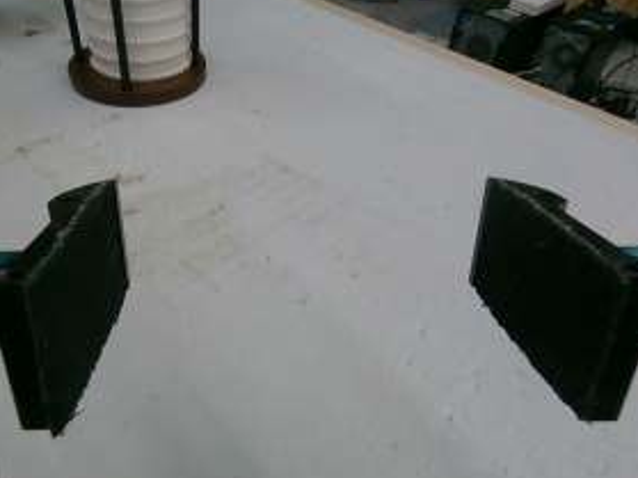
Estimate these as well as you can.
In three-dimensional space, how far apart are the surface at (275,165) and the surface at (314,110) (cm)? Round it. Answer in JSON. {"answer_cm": 8}
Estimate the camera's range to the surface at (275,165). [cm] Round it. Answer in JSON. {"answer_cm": 32}
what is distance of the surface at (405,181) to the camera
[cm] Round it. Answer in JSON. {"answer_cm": 32}
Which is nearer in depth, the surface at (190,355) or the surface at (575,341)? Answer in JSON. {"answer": "surface at (575,341)"}
